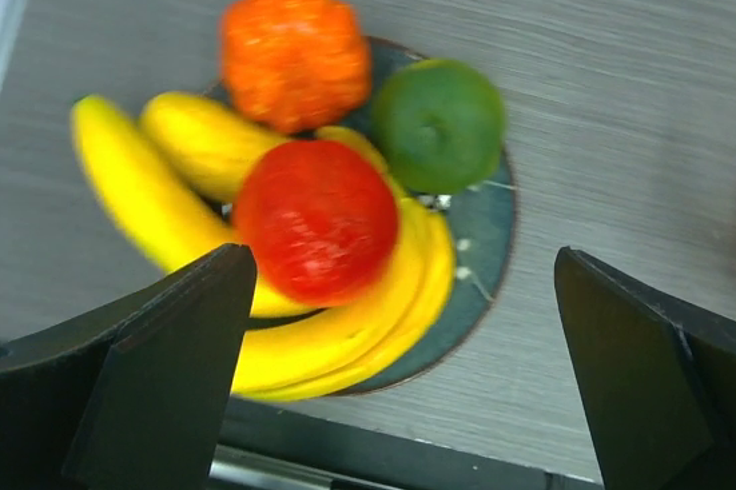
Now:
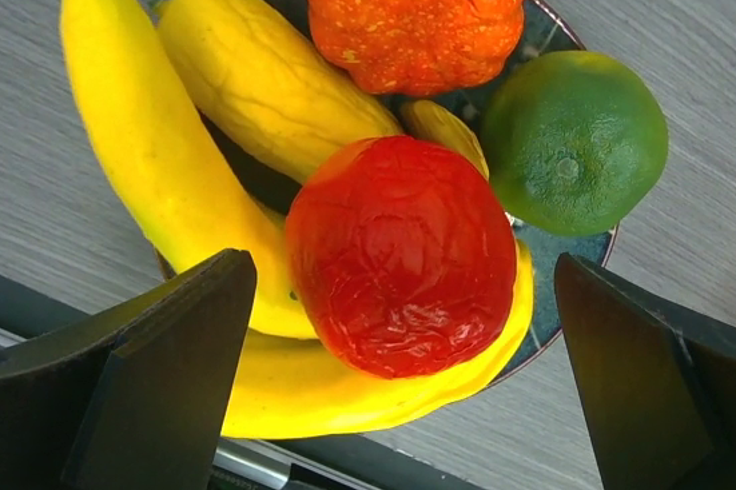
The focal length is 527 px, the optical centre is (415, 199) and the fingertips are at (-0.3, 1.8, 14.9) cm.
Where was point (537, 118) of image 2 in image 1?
[397, 108]
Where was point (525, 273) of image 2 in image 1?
[437, 226]
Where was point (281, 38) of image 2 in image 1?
[214, 113]
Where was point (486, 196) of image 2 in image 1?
[359, 164]
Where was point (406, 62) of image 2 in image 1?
[296, 100]
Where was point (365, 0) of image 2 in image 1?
[251, 68]
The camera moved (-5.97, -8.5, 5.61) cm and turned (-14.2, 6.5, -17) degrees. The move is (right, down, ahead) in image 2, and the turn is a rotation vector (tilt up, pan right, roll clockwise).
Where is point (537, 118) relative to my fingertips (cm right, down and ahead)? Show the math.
Match in image 1: (397, 108)
Lens distortion: small
Without the rotation = (397, 108) rotated by (14.2, -6.5, 17) degrees = (384, -46)
Parallax in y = -46 − 118 = -164 px
Pixels from centre = -46 − 199 = -245 px
Depth = (focal length × move down − pixels from centre × move ahead) / parallax = (527 × (-8.5) − (-245) × 5.61) / (-164) = (-4479.5 − (-1374.45)) / (-164) = -3105.05 / (-164) = 18.9 cm
Right of the camera = (x − centre x) × depth / focal length = (537 − 415) × 18.9 / 527 = 4.4 cm
Down from the camera = (y − centre y) × depth / focal length = (118 − 199) × 18.9 / 527 = -2.9 cm
Offset = (right, down, depth) − fingertips = (4.4, -2.9, 18.9) − (-0.3, 1.8, 14.9) = (4.7, -4.7, 4.0) cm
Is that point where the fingertips would close? no
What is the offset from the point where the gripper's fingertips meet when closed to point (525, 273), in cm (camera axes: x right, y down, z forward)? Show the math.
Match in image 1: (437, 226)
Lens distortion: small
Without the rotation = (437, 226) rotated by (14.2, -6.5, 17) degrees = (388, 92)
Parallax in y = 92 − 273 = -181 px
Pixels from centre = 92 − 199 = -107 px
Depth = (focal length × move down − pixels from centre × move ahead) / parallax = (527 × (-8.5) − (-107) × 5.61) / (-181) = (-4479.5 − (-600.27)) / (-181) = -3879.23 / (-181) = 21.4 cm
Right of the camera = (x − centre x) × depth / focal length = (525 − 415) × 21.4 / 527 = 4.5 cm
Down from the camera = (y − centre y) × depth / focal length = (273 − 199) × 21.4 / 527 = 3.0 cm
Offset = (right, down, depth) − fingertips = (4.5, 3.0, 21.4) − (-0.3, 1.8, 14.9) = (4.8, 1.2, 6.5) cm
Is that point where the fingertips would close? no
